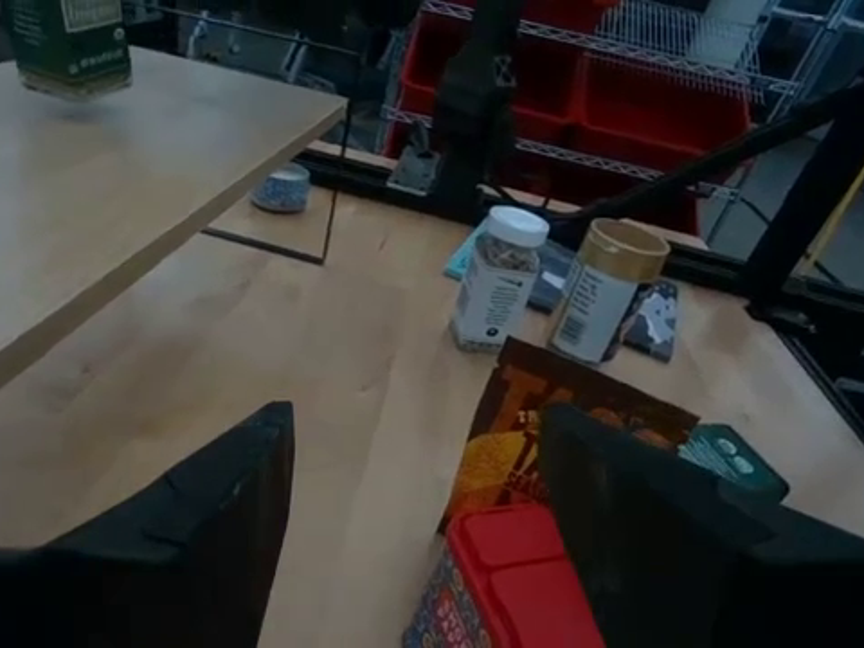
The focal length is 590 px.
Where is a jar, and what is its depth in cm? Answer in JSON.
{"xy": [503, 269], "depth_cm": 42.1}
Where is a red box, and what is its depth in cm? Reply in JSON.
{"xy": [656, 123], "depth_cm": 186.7}
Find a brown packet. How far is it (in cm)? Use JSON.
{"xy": [539, 378], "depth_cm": 24.5}
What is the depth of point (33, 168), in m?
0.242
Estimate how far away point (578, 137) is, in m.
1.781
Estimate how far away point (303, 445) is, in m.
0.343
